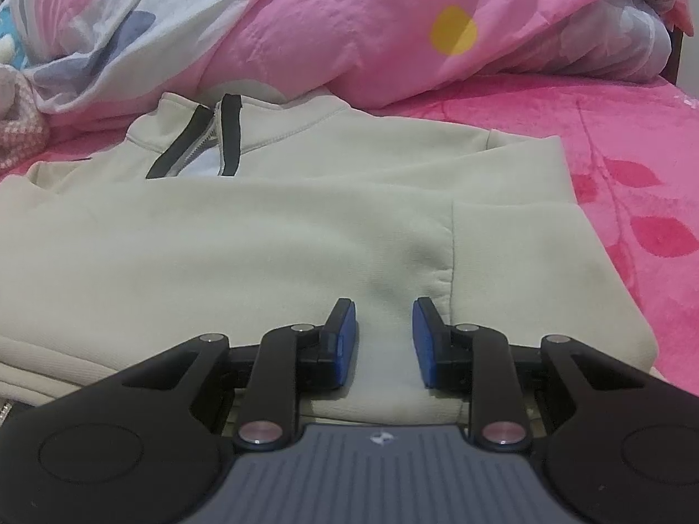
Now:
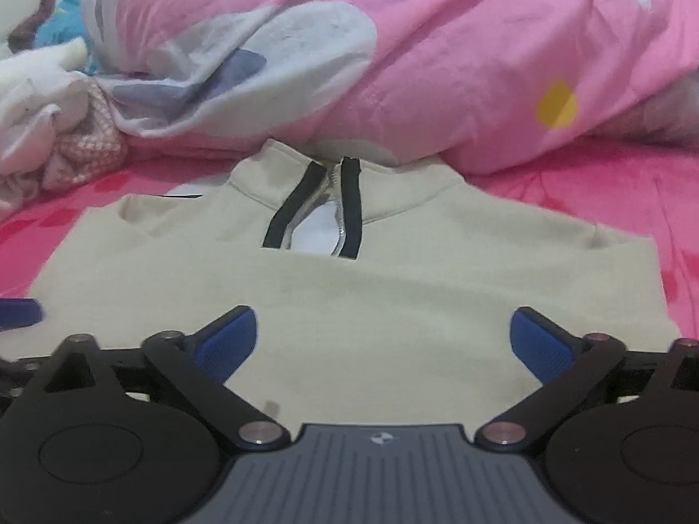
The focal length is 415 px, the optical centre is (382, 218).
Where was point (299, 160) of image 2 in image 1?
[186, 105]
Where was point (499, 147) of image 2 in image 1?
[391, 74]
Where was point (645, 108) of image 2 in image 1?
[562, 35]
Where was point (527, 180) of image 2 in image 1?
[428, 108]
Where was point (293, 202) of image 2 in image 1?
[180, 145]
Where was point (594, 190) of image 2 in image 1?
[503, 112]
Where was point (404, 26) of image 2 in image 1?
out of view
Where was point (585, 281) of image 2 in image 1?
[470, 177]
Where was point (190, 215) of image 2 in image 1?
[89, 171]
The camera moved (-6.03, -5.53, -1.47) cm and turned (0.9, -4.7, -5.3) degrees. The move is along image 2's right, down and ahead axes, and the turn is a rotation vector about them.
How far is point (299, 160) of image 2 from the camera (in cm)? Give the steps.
In image 1: (186, 105)
Lens distortion: too large to triangulate
Depth by eye ≈ 34.7 cm
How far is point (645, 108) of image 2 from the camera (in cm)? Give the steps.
In image 1: (562, 35)
Lens distortion: too large to triangulate
Depth by eye ≈ 43.4 cm
